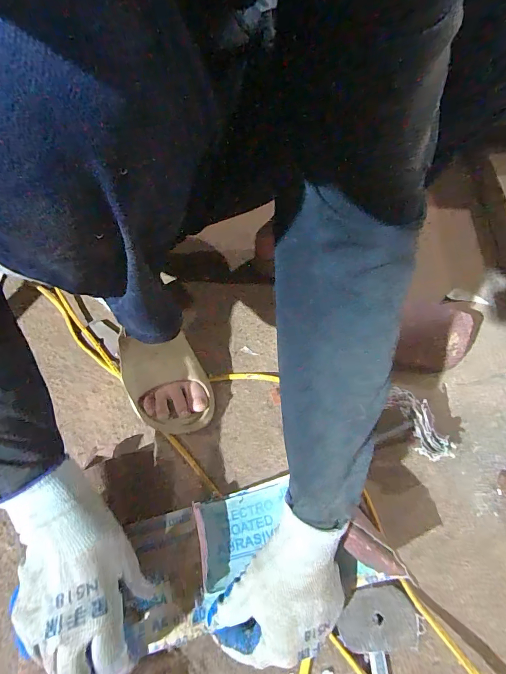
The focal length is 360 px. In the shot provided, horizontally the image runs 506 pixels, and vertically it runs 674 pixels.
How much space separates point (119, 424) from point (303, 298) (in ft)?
1.00

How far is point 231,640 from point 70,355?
1.269 feet

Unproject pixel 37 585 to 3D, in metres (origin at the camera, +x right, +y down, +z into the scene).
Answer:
(-0.158, 0.182, 0.263)

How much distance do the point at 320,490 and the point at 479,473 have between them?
0.26 meters

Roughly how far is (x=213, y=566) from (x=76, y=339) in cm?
34.8

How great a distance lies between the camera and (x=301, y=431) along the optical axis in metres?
0.27

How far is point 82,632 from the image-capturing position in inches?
9.91

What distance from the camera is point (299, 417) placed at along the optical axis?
26.9 centimetres

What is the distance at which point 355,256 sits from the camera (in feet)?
0.77

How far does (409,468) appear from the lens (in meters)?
0.41

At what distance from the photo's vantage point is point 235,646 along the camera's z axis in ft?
0.96

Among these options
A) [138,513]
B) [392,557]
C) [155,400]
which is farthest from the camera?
[155,400]

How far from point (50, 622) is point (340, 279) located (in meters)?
0.31

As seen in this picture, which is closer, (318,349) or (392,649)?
(318,349)

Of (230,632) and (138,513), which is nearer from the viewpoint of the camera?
(230,632)

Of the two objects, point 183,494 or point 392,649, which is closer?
point 392,649

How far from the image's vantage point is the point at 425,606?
326 millimetres

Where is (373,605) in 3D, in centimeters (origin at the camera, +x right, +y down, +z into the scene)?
(10.8, 24.1, 32.3)

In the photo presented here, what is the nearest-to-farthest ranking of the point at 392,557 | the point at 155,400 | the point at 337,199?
the point at 337,199 < the point at 392,557 < the point at 155,400

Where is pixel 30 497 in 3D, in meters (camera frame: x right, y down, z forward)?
(-0.170, 0.122, 0.275)

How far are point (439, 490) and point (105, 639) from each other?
0.34m

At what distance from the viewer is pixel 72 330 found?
1.711 ft

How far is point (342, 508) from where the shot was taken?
26.1 cm
